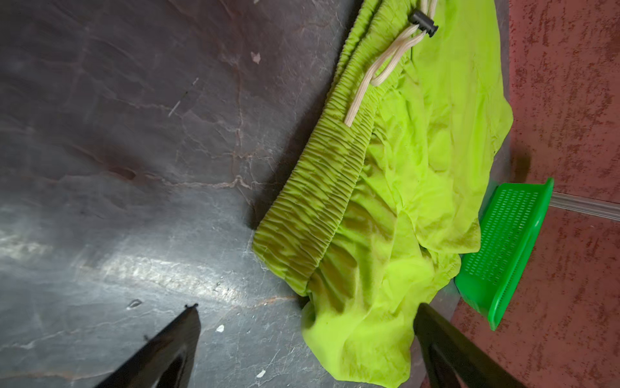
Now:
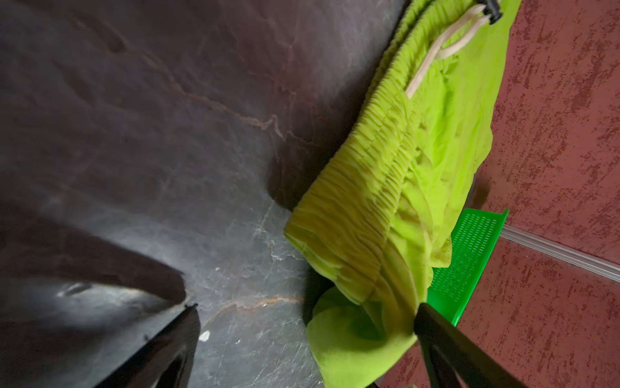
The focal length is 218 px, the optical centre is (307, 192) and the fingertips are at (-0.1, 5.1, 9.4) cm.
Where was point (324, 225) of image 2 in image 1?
[274, 241]
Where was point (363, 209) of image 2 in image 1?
[306, 225]
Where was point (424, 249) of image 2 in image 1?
[371, 249]
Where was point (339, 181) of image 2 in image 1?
[286, 207]
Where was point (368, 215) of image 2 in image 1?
[312, 229]
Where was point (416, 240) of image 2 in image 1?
[363, 242]
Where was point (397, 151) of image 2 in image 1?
[342, 172]
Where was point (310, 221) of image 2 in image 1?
[264, 240]
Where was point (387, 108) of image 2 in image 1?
[325, 141]
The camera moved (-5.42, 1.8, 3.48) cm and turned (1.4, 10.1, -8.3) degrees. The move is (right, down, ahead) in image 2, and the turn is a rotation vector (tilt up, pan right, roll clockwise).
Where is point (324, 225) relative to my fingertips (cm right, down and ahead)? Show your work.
Same point in image 1: (274, 241)
Lens distortion: small
With the camera's turn undone = (274, 241) rotated by (-1.4, -10.1, 8.3) degrees = (225, 241)
Shift in x = 225 − 324 = -99 px
Pixels from centre = 225 − 307 = -82 px
Depth = (focal length × move right − pixels from centre × move ahead) ÷ shift = (218 × (-5.42) − (-82) × 3.48) ÷ (-99) = (-1181.56 − (-285.36)) ÷ (-99) = -896.2 ÷ (-99) = 9.1 cm
Right of the camera = (x − centre x) × depth ÷ focal length = (324 − 307) × 9.1 ÷ 218 = 0.7 cm
Down from the camera = (y − centre y) × depth ÷ focal length = (225 − 192) × 9.1 ÷ 218 = 1.4 cm
From the fingertips = (right, down, depth) − fingertips = (0.7, 1.4, 9.1) − (-0.1, 5.1, 9.4) = (0.8, -3.7, -0.3) cm
Would the fingertips close on that exact spot? no
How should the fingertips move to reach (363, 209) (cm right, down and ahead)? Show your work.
Same point in image 1: (306, 225)
Lens distortion: small
With the camera's turn undone = (306, 225) rotated by (-1.4, -10.1, 8.3) degrees = (262, 228)
Shift in x = 262 − 363 = -101 px
Pixels from centre = 262 − 307 = -45 px
Depth = (focal length × move right − pixels from centre × move ahead) ÷ shift = (218 × (-5.42) − (-45) × 3.48) ÷ (-101) = (-1181.56 − (-156.6)) ÷ (-101) = -1024.96 ÷ (-101) = 10.1 cm
Right of the camera = (x − centre x) × depth ÷ focal length = (363 − 307) × 10.1 ÷ 218 = 2.6 cm
Down from the camera = (y − centre y) × depth ÷ focal length = (209 − 192) × 10.1 ÷ 218 = 0.8 cm
From the fingertips = (right, down, depth) − fingertips = (2.6, 0.8, 10.1) − (-0.1, 5.1, 9.4) = (2.7, -4.3, 0.7) cm
Would the fingertips close on that exact spot? no
